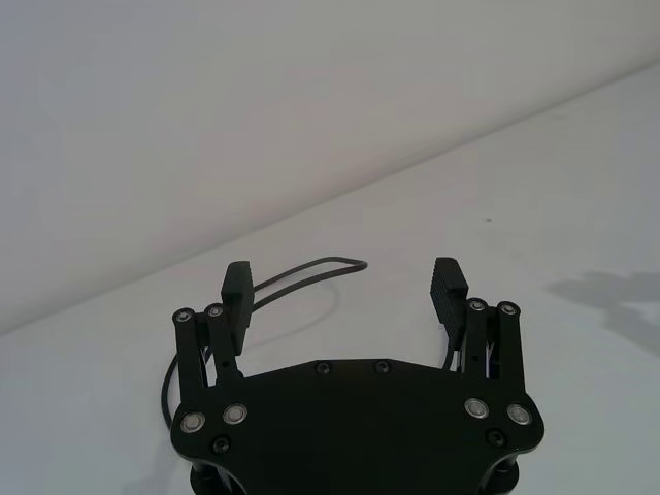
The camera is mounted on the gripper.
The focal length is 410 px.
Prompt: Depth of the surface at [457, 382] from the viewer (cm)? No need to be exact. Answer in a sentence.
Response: The z-distance from the camera to the surface at [457, 382] is 11 centimetres.

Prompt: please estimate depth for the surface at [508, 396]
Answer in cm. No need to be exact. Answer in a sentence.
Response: The surface at [508, 396] sits 11 centimetres from the camera.

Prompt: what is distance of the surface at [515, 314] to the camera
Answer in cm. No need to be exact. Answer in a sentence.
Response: Relative to the camera, the surface at [515, 314] sits at a depth of 15 centimetres.

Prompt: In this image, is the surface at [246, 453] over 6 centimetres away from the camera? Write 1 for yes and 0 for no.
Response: 1

